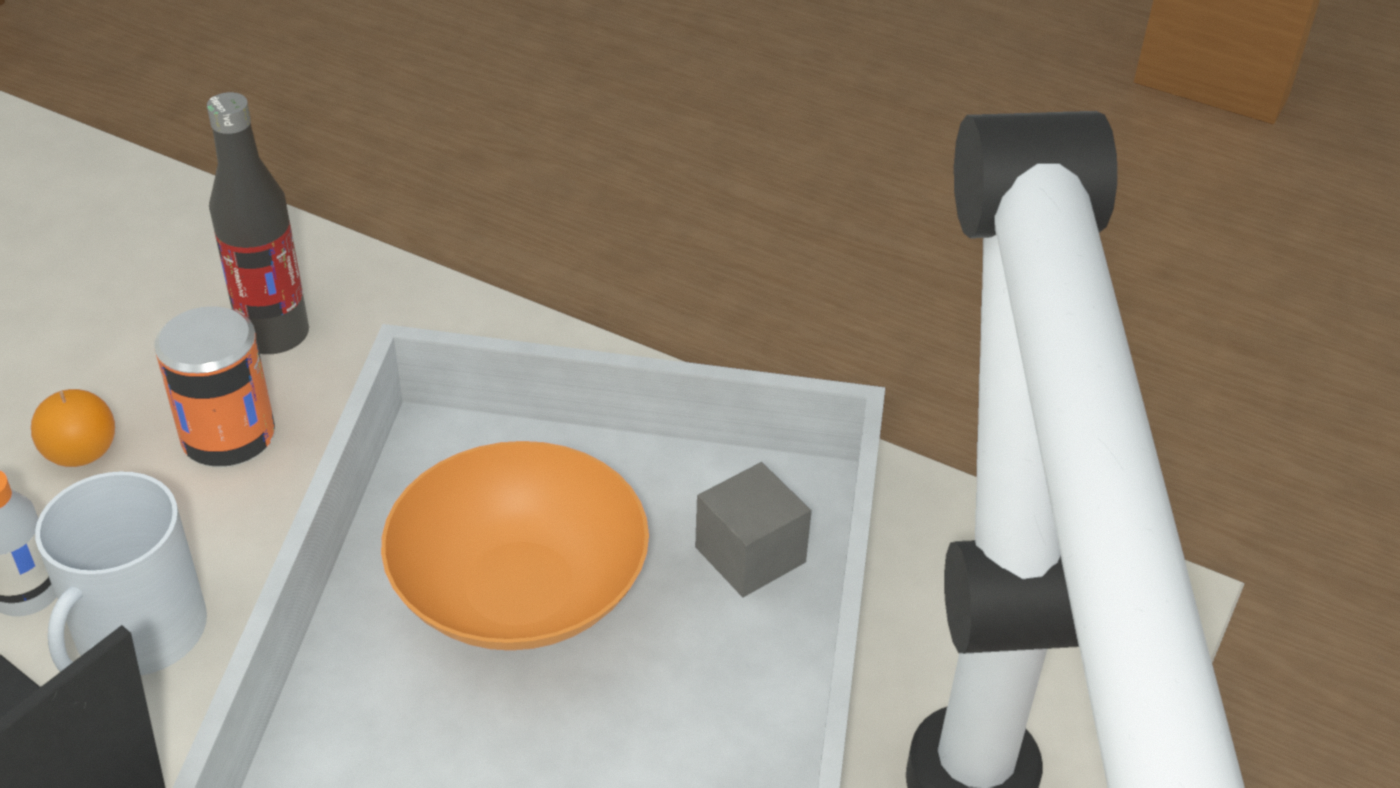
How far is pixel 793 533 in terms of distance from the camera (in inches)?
47.31

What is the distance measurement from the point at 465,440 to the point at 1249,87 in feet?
6.801

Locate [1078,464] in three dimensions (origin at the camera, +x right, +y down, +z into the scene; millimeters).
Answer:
(168, 31, 734)

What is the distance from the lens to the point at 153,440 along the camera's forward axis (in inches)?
51.87

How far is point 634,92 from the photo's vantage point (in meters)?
2.984

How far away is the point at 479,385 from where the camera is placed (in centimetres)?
132.5

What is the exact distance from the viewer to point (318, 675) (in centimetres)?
115.3

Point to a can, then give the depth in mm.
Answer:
(215,386), 1235 mm

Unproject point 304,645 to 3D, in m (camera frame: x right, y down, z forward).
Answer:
(-0.280, 0.178, 1.172)

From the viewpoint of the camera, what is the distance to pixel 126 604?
1.102 meters

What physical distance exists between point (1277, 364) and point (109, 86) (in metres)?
2.047

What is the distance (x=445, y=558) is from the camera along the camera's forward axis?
4.001ft

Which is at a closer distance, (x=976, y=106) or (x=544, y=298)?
(x=544, y=298)

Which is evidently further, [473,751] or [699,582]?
[699,582]

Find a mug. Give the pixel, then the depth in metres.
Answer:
(130, 591), 1.096 metres

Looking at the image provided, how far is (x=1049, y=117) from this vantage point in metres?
0.881

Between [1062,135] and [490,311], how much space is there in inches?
26.93

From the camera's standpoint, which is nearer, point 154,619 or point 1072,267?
point 1072,267

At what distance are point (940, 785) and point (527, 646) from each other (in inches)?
11.39
